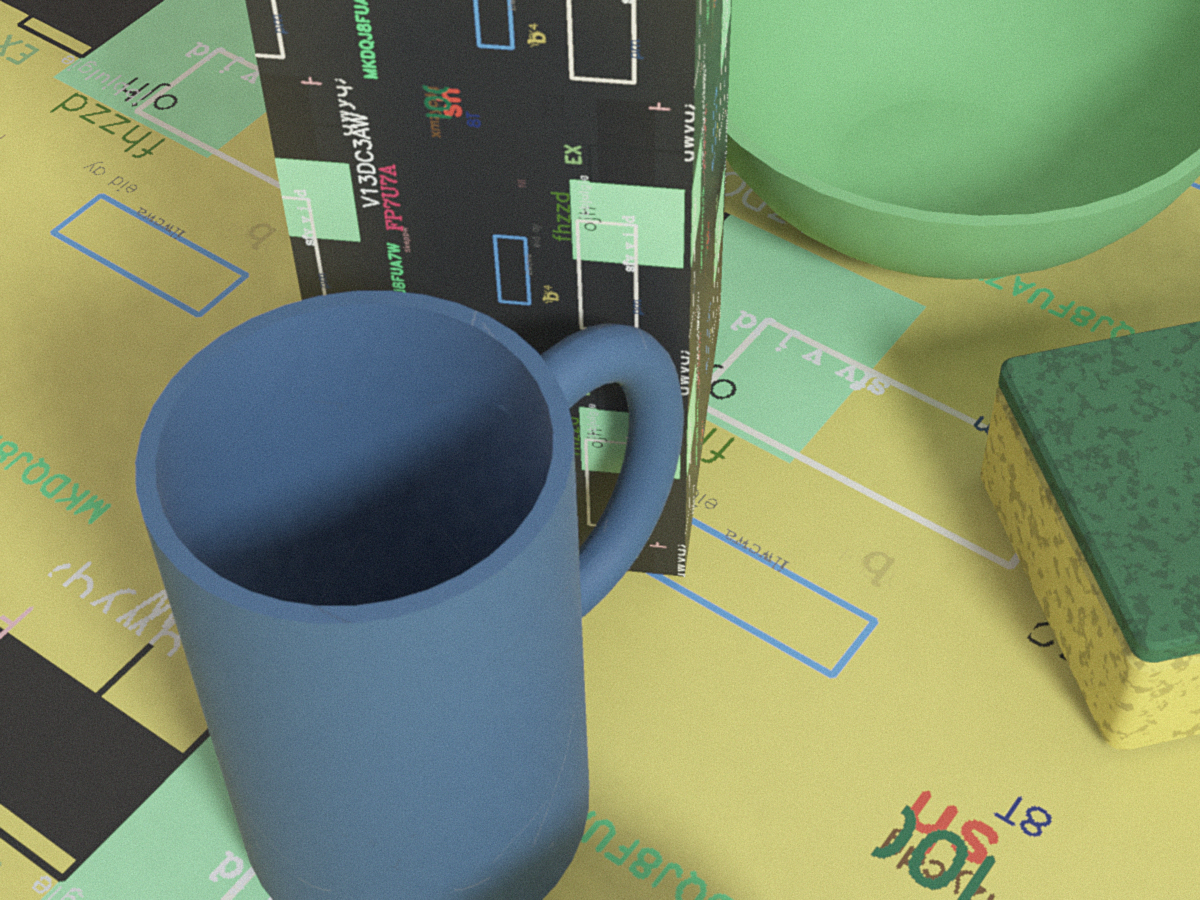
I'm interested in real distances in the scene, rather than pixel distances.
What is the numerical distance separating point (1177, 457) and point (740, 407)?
3.88 inches

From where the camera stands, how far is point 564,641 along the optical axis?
0.32 meters

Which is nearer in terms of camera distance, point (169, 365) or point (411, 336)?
point (411, 336)

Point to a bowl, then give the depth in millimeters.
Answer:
(965, 125), 491 millimeters

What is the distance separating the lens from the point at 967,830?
0.37 m

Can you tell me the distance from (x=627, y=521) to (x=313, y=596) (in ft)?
0.20

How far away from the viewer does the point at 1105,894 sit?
1.183 ft

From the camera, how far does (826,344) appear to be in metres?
0.45

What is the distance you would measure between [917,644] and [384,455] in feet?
0.39

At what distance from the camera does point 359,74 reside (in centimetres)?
31.9

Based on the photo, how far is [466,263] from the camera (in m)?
0.35

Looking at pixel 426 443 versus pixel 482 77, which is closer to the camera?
pixel 482 77

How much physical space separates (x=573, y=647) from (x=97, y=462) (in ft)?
0.50

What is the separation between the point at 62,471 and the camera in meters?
0.43

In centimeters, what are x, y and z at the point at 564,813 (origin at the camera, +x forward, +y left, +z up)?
(35.1, 0.6, -6.4)

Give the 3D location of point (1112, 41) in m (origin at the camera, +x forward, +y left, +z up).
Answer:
(0.486, -0.124, 0.099)

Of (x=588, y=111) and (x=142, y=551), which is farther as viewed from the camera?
(x=142, y=551)

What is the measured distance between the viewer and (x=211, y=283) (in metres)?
0.47
